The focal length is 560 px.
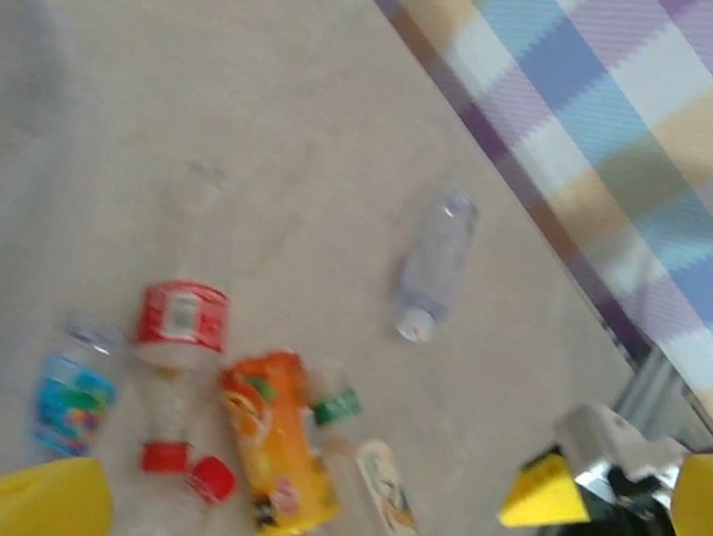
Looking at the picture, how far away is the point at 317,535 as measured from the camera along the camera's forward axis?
1.441 feet

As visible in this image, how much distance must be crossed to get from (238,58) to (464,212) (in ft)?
0.949

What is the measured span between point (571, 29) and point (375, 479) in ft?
1.901

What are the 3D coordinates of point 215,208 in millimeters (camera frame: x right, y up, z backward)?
(-126, 53, -511)

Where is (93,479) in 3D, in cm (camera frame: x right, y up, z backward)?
(-4.2, -3.4, -9.1)

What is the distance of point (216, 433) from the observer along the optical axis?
434 mm

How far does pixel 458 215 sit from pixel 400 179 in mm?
87

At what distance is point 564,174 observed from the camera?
0.765 meters

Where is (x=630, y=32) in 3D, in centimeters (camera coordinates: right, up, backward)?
(32.0, 27.5, -63.9)

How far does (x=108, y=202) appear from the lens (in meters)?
0.464

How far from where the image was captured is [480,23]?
2.473 feet

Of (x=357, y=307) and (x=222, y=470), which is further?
(x=357, y=307)

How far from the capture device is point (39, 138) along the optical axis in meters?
0.179

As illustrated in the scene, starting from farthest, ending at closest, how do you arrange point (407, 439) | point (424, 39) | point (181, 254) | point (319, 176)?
point (424, 39)
point (319, 176)
point (407, 439)
point (181, 254)

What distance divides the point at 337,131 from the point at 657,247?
0.448 m

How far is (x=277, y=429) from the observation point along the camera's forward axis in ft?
1.302

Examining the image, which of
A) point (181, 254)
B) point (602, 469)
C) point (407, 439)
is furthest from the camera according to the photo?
point (407, 439)

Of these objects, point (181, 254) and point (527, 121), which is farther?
point (527, 121)

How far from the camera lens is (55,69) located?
7.38 inches

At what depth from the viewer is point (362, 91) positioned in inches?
26.59

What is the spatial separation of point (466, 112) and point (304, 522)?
0.634 meters

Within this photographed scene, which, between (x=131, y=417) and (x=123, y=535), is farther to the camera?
(x=131, y=417)

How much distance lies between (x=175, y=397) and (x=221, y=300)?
82mm
